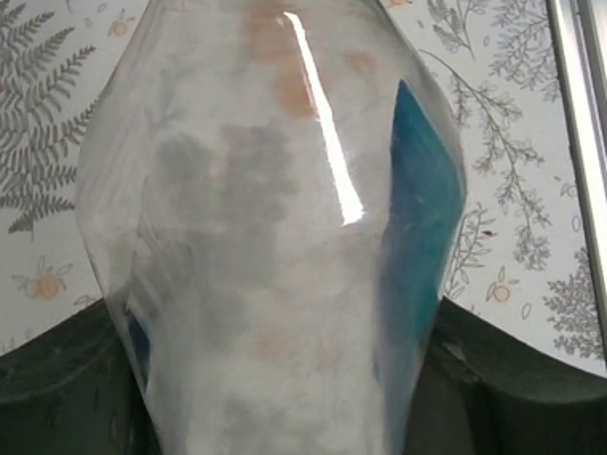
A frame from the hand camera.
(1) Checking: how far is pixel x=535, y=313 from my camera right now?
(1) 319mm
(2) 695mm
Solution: 1
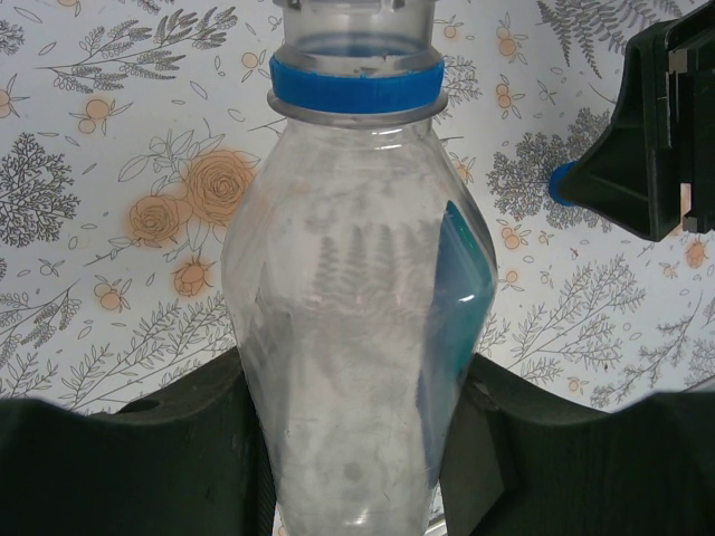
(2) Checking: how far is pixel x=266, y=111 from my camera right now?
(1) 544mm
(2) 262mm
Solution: 2
